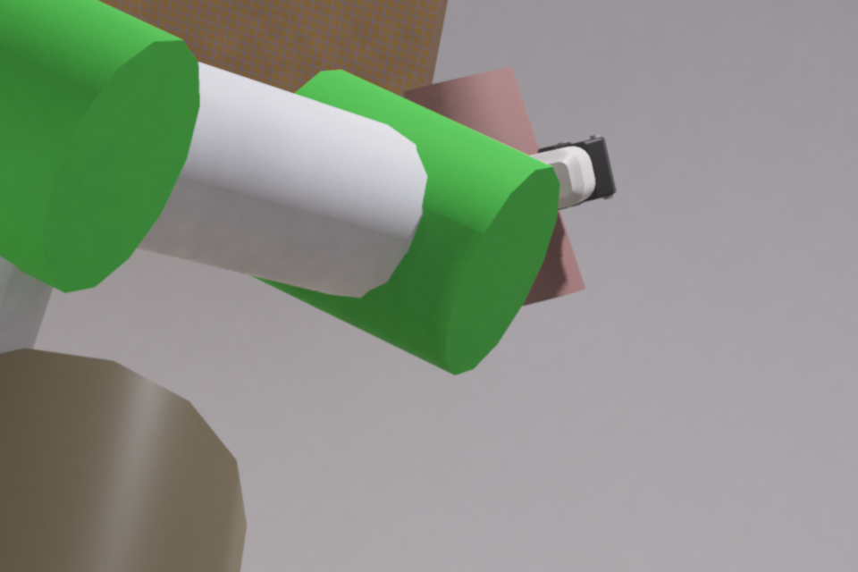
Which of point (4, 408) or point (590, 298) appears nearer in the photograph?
point (4, 408)

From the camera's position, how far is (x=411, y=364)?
2979 mm

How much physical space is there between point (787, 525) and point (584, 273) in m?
0.404

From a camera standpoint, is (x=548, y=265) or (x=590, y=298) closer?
(x=548, y=265)

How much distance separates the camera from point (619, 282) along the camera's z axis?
313.8cm

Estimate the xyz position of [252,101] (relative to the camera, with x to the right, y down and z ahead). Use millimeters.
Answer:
(-59, -61, 992)

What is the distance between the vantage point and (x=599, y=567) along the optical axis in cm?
278.7

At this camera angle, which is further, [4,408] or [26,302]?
[26,302]

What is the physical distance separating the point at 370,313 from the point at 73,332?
1.876m

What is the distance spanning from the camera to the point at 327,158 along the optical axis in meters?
1.020

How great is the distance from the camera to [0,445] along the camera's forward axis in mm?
512

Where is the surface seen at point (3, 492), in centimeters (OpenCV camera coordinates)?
(-7.2, 3.5, 50.2)

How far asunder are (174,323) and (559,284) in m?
1.647

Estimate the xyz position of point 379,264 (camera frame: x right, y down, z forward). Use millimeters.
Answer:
(-18, -8, 1063)

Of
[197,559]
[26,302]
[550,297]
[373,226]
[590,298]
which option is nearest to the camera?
[197,559]

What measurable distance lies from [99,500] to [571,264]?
87.0 cm

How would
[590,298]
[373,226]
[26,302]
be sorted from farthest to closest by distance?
[590,298] → [373,226] → [26,302]

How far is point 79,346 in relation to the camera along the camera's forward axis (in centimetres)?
292.1

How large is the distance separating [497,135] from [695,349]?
1.739 metres

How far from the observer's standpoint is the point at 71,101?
2.862 ft

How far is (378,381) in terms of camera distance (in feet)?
9.679

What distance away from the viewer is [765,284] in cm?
317.6

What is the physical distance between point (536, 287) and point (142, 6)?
174.9cm
